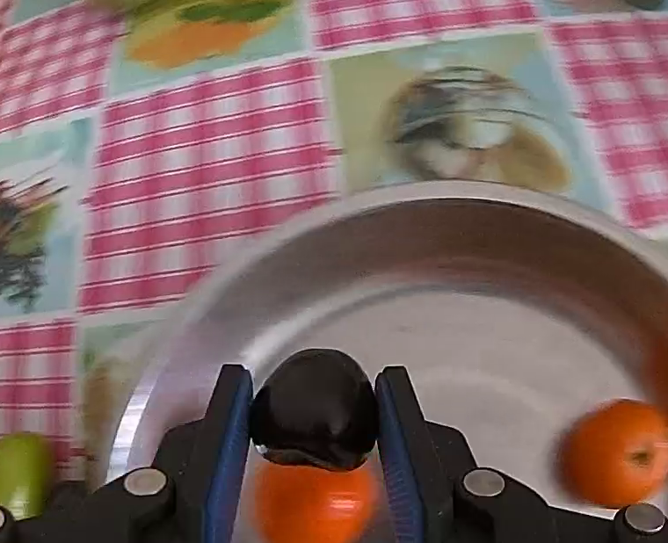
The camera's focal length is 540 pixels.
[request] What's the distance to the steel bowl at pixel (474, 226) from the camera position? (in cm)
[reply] It's about 19 cm away.
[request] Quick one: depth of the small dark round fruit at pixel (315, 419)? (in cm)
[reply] Looks like 11 cm.
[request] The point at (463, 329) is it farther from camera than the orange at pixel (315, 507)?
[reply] Yes
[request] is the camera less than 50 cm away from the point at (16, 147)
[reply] Yes
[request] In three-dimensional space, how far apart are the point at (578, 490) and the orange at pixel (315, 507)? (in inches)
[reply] Looks like 3 in.
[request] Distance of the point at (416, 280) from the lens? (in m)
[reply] That's 0.20 m.
